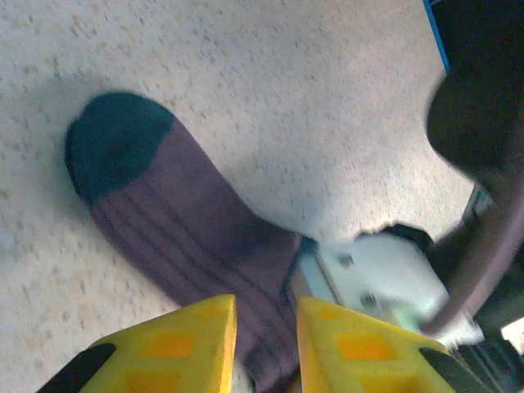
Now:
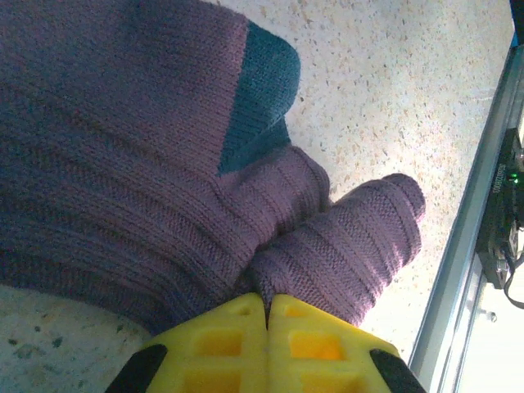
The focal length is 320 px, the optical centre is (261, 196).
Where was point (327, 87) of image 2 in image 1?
[337, 228]
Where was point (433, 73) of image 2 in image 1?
[405, 212]
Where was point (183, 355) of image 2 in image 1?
on the gripper
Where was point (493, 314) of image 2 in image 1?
out of view
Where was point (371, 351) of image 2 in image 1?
on the gripper
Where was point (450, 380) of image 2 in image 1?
out of view
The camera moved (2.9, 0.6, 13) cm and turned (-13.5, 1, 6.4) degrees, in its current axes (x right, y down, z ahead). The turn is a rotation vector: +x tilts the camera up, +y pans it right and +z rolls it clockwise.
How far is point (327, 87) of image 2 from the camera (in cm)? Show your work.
Match in image 1: (337, 228)
Lens distortion: small
Without the rotation = (337, 228) rotated by (13.5, -1, -6.4) degrees = (331, 144)
Shift in y = 144 - 87 = 57 px
Pixels from centre = 144 - 196 = -52 px
Depth = (focal length * move down - pixels from centre * move ahead) / shift = (320 * 0.6 - (-52) * 13) / 57 = (192 - (-676)) / 57 = 868 / 57 = 15.2 cm
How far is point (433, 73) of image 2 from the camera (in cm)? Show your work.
Match in image 1: (405, 212)
Lens distortion: small
Without the rotation = (405, 212) rotated by (13.5, -1, -6.4) degrees = (398, 120)
Shift in y = 120 - 73 = 47 px
Pixels from centre = 120 - 196 = -76 px
Depth = (focal length * move down - pixels from centre * move ahead) / shift = (320 * 0.6 - (-76) * 13) / 47 = (192 - (-988)) / 47 = 1180 / 47 = 25.1 cm
